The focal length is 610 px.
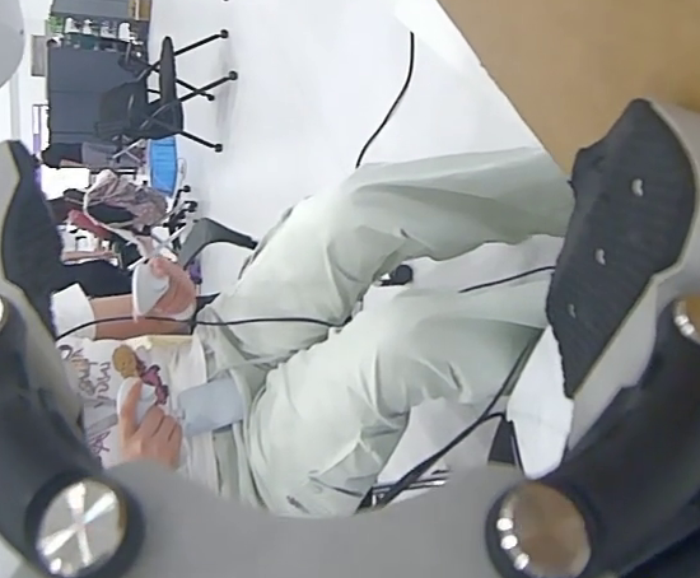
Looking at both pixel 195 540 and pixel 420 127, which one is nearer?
pixel 195 540

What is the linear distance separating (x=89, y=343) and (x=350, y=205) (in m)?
0.514

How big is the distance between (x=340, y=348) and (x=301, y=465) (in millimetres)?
171

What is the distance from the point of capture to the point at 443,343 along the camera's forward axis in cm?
74.4

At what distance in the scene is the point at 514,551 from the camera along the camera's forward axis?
0.061 meters

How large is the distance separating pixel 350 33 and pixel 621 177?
77.84 inches

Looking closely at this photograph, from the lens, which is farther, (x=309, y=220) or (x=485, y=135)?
(x=485, y=135)

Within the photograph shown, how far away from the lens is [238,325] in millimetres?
922

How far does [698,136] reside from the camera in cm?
8.0

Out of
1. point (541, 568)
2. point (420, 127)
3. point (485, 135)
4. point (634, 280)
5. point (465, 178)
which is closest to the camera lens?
point (541, 568)

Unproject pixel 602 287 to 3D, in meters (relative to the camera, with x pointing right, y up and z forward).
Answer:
(0.036, 0.000, 0.091)

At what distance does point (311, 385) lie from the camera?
0.831 meters

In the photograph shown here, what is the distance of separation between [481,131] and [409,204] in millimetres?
669

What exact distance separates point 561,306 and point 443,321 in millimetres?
652

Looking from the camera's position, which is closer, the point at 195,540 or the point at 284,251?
the point at 195,540

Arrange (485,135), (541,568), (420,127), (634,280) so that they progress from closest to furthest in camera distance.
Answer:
(541,568) < (634,280) < (485,135) < (420,127)

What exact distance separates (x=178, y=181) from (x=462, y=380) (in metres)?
3.727

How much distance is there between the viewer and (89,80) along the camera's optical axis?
348.2cm

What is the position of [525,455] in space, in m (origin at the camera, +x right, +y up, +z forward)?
(0.182, -0.174, 0.721)

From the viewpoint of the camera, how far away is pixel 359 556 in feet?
0.207

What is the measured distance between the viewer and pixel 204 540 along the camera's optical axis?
0.064 metres

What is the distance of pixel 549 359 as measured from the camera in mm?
695

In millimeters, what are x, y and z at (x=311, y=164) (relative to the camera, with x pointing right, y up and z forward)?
(-175, 466, 2299)
